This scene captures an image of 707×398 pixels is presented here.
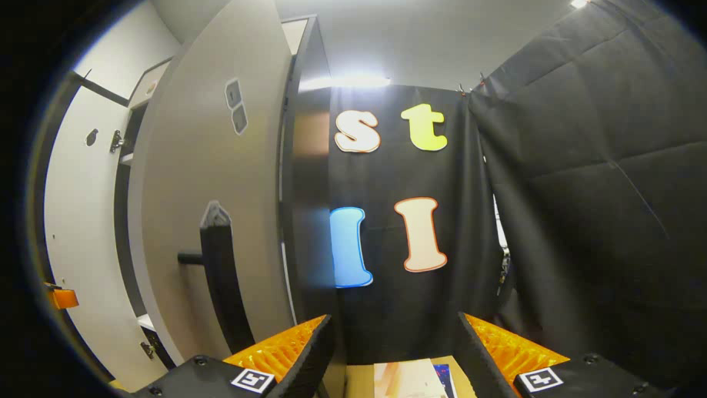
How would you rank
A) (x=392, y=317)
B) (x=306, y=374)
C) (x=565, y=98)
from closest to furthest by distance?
(x=306, y=374), (x=565, y=98), (x=392, y=317)

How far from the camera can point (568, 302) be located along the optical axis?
452 millimetres

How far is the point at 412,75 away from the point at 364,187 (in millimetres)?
870

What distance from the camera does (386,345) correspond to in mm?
815

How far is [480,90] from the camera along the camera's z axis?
0.977 metres

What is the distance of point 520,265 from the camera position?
28.87 inches

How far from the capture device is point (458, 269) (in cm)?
89.7

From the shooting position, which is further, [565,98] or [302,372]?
[565,98]

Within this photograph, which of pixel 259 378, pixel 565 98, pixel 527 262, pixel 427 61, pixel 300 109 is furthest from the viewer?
pixel 427 61

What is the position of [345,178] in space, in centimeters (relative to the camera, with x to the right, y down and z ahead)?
(-3.1, -9.2, 95.6)

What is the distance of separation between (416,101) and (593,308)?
121.7cm

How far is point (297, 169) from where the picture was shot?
0.379 metres

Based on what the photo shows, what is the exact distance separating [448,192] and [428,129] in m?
0.355

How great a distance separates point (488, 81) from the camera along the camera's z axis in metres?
0.896

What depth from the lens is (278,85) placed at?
34.7 centimetres

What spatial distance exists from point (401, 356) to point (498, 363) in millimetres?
995

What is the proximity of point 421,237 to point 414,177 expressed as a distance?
0.281m

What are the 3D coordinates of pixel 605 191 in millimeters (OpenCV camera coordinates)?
(595, -37, 356)

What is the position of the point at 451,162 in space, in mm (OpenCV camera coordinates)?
(428, -188, 1017)

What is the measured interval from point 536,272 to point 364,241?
2.113ft

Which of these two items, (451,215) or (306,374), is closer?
(306,374)

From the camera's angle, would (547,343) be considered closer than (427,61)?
Yes

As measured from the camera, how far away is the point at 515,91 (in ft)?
2.327
